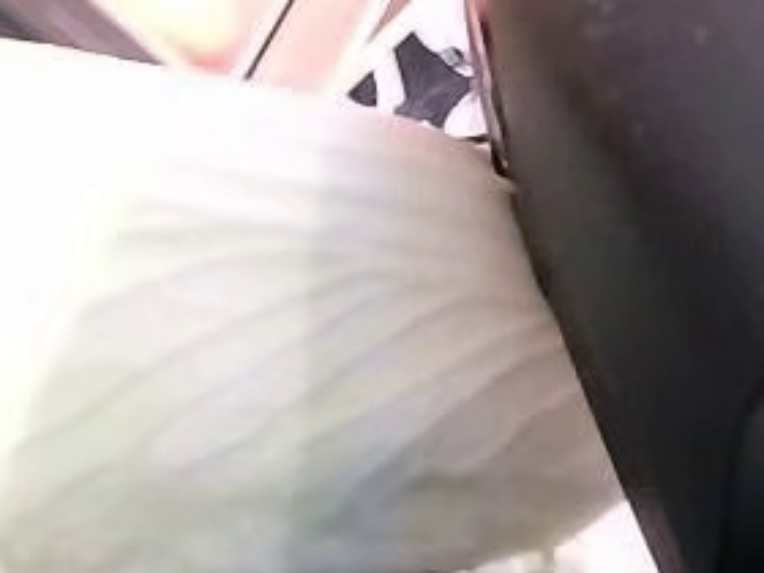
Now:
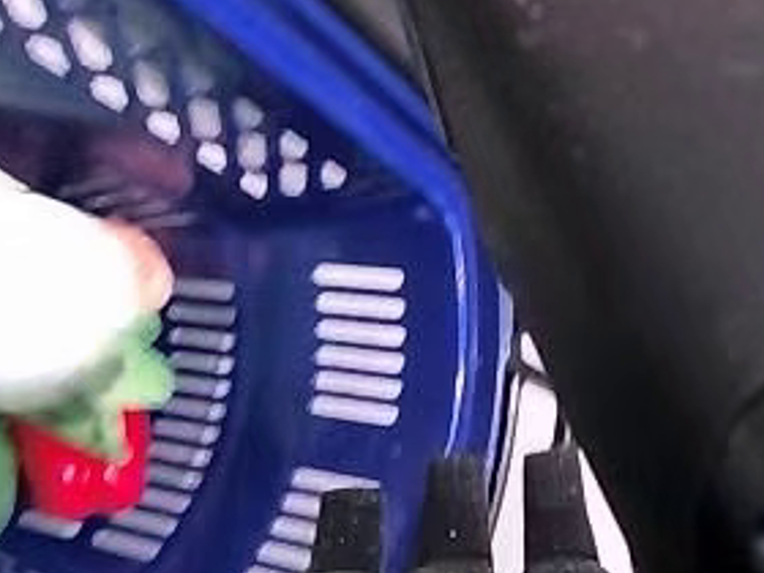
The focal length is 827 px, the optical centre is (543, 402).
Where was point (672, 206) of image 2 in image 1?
on the gripper
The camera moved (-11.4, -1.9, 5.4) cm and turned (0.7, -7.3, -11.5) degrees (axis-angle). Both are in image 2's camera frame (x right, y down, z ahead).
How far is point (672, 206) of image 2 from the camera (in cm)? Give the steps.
In image 1: it moves with the camera, so can't triangulate
Depth by eye ≈ 6.3 cm
